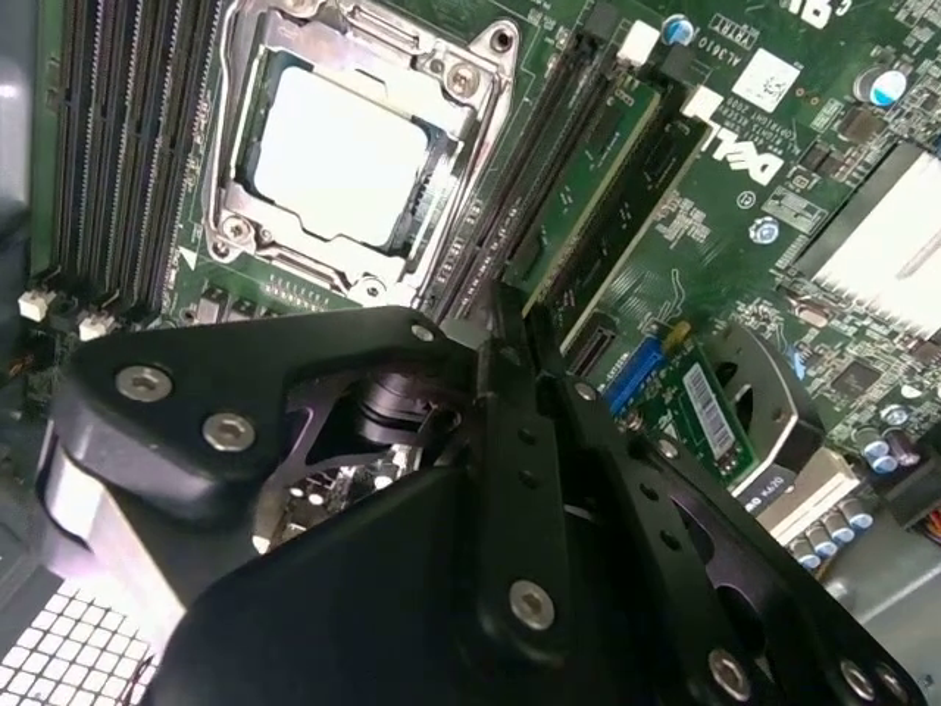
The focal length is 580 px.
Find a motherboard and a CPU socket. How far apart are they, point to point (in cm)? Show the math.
Motherboard: at (703, 177), depth ≈ 16.5 cm
CPU socket: at (358, 125), depth ≈ 15.9 cm
Gap across the image ≈ 9.8 cm
Depth gap = 16.5 - 15.9 = 0.6 cm
Distance = √(gap across the image² + depth gap²) = √(9.8² + 0.6²) = 9.8 cm
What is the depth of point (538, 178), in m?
0.168
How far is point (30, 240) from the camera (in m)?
0.195
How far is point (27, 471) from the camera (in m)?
0.223
